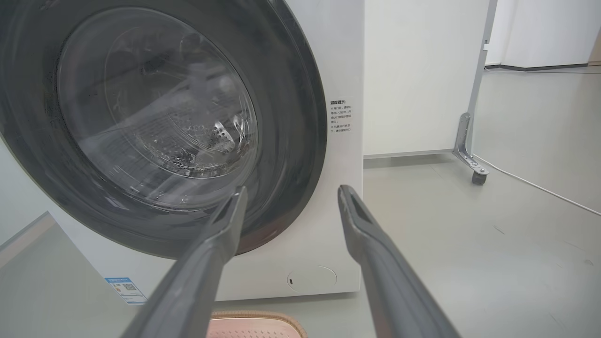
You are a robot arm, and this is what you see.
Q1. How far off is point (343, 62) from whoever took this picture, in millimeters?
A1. 288 mm.

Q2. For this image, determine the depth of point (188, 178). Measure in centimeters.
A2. 39.6 cm.

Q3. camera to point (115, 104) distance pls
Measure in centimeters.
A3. It's 34.1 cm away.

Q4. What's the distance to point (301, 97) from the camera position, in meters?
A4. Roughly 0.285 m from the viewpoint.

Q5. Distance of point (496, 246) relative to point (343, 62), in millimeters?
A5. Best guess: 668 mm.

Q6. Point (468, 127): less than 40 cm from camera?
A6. No

